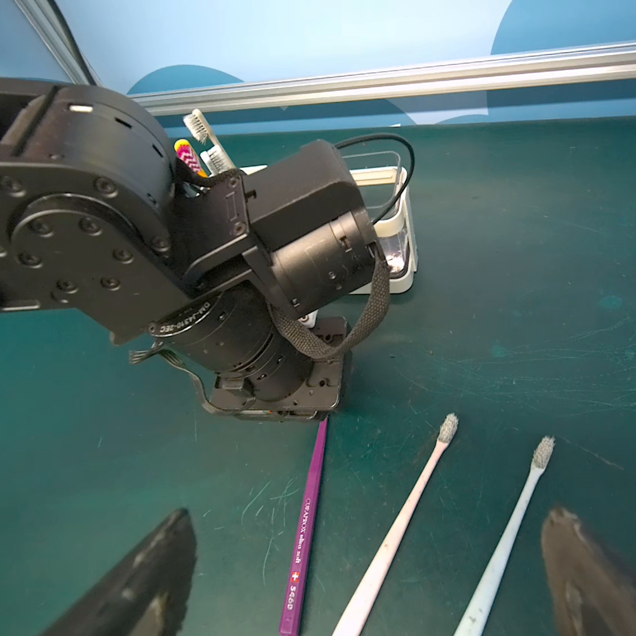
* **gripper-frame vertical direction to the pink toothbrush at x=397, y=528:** down
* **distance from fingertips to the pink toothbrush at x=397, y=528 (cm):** 22.2
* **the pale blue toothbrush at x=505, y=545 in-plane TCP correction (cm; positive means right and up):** +10.1, -17.0
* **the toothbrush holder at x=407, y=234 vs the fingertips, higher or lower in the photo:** higher
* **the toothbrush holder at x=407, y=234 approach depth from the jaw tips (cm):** 34.1
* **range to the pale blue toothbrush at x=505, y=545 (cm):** 27.2
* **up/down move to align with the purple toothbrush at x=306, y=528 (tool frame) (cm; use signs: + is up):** -18.8
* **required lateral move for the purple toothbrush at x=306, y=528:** left
